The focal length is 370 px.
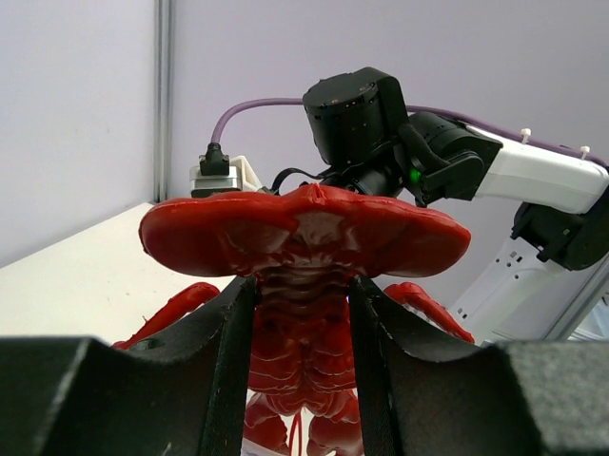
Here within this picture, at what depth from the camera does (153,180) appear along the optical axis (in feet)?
3.241

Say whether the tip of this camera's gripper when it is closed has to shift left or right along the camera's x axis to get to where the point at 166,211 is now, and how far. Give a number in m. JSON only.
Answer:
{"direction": "left", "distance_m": 0.033}

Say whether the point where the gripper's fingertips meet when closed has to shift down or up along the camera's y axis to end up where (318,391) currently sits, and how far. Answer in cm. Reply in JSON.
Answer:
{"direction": "down", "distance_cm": 4.4}

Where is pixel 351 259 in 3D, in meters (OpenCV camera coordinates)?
(0.014, 0.010, 0.109)

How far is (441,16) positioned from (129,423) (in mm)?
765

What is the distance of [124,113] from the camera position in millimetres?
817

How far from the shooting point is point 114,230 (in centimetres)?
84.7

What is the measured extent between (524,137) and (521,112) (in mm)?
387

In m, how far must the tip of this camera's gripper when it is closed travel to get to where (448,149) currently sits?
0.206

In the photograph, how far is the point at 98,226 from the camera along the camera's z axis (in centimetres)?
84.3

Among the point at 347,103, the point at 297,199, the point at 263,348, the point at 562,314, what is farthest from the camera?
the point at 562,314

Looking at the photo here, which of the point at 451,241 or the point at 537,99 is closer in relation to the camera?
the point at 451,241

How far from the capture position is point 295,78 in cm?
77.7

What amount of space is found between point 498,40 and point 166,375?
2.491 feet

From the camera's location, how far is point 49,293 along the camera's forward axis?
64.8 cm

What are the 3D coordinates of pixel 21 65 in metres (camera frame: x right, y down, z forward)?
(-0.457, -0.259, 0.597)

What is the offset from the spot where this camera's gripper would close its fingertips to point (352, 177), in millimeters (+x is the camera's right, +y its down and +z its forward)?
(39, -56, 140)

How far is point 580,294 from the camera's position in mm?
731

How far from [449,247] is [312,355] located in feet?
0.195

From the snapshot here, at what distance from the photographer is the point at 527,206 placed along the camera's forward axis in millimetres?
446

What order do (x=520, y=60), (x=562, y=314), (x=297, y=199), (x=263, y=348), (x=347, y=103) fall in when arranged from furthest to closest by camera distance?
(x=562, y=314)
(x=520, y=60)
(x=347, y=103)
(x=263, y=348)
(x=297, y=199)

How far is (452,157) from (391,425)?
268 mm

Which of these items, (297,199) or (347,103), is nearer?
(297,199)

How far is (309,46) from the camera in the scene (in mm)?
742

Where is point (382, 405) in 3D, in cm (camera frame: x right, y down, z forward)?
(1.6, 3.8, 7.7)

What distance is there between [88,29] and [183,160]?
1.155 ft

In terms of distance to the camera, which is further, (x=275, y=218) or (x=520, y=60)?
(x=520, y=60)
